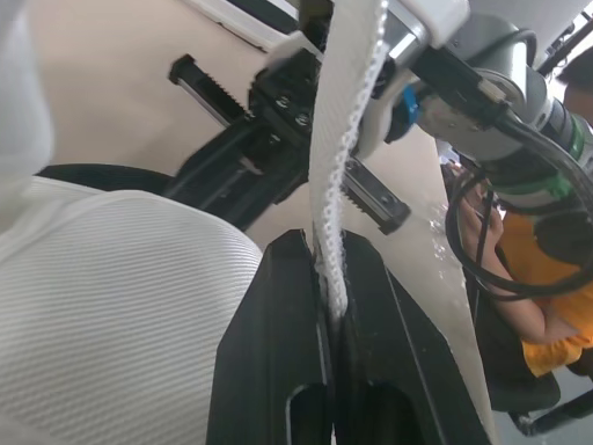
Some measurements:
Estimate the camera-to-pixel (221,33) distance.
0.460 m.

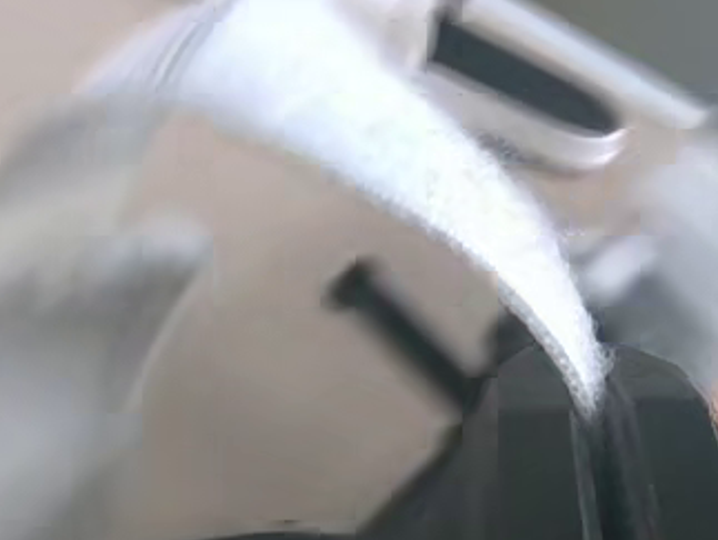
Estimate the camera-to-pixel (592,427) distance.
0.075 m.

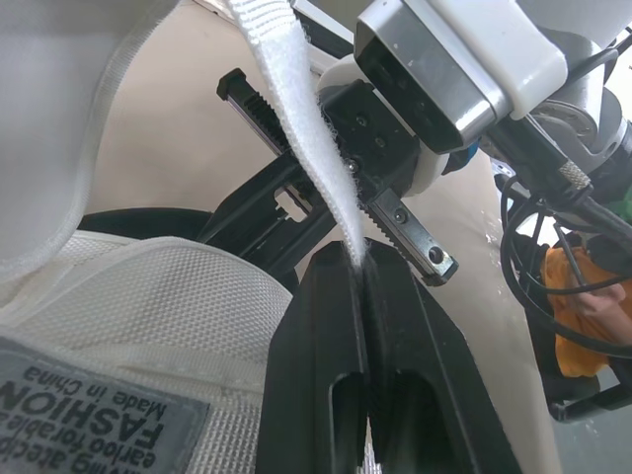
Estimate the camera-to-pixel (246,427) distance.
0.077 m.

